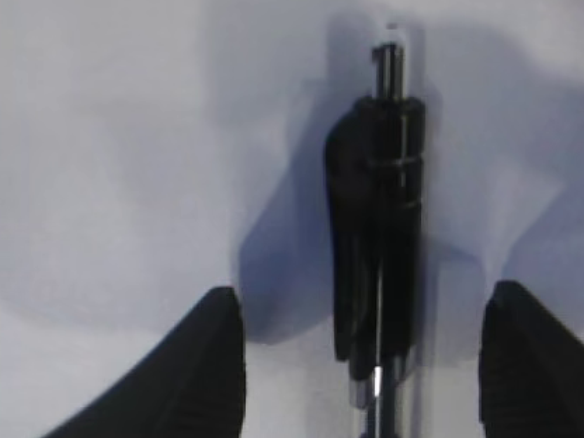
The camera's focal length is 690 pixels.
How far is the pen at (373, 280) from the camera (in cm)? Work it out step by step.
Real size ≈ 1.5 cm
Edges: (333, 280), (421, 282)
Size in pixels = √((421 - 333)² + (282 - 280)²) = 88 px
Depth = focal length × real size / size in pixels = 690 × 1.5 / 88 = 11.8 cm
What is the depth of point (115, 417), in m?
0.078
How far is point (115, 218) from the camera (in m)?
0.120
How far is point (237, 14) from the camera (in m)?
0.107
